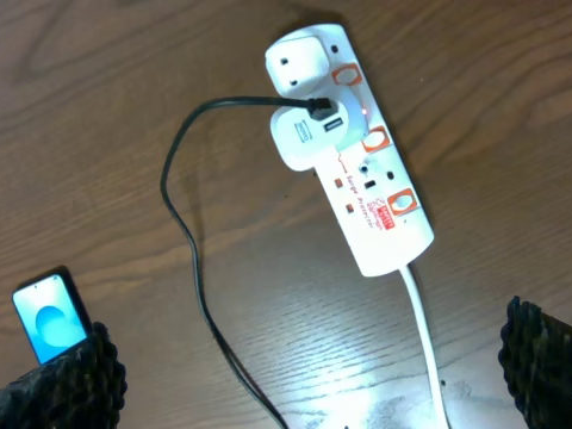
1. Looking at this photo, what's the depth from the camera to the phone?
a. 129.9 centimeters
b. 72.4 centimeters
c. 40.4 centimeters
c. 40.4 centimeters
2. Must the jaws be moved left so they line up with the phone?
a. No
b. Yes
b. Yes
